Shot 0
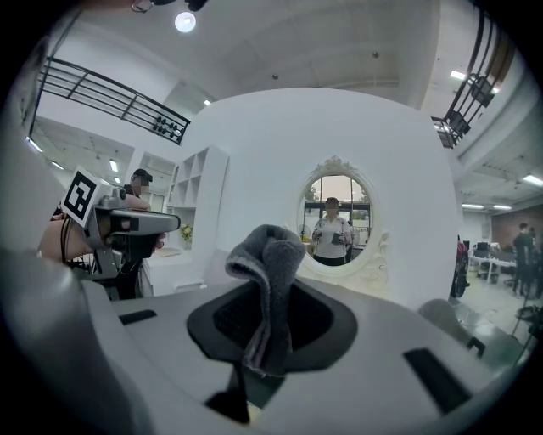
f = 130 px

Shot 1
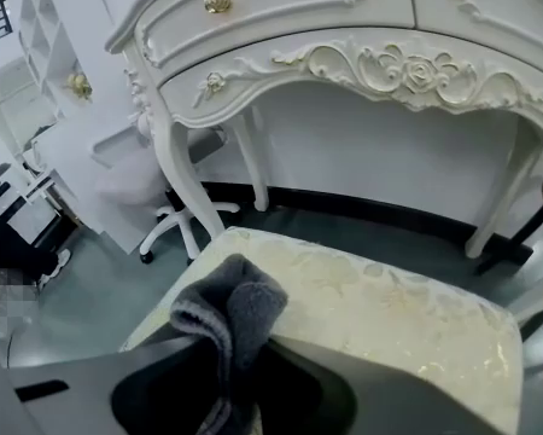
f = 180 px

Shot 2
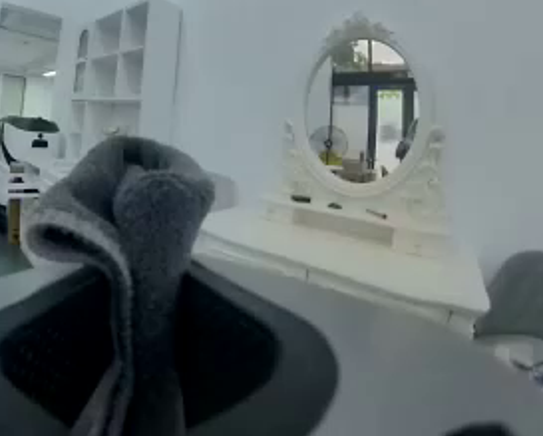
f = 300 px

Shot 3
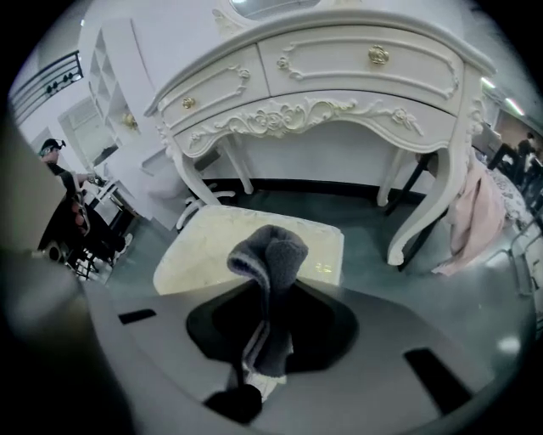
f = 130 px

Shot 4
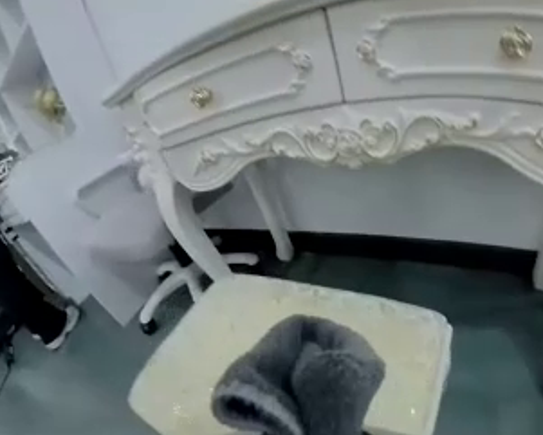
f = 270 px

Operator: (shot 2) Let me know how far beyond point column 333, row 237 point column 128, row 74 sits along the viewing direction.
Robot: 314 millimeters.
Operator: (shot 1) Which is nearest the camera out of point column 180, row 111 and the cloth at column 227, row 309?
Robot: The cloth at column 227, row 309.
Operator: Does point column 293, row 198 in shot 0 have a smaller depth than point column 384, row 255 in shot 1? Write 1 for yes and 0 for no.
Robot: 0
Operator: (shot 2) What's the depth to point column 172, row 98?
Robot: 1607 millimeters.
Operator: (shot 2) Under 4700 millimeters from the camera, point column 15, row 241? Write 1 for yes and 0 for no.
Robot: 1
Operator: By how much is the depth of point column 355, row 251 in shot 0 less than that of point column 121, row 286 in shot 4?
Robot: 485 millimeters.
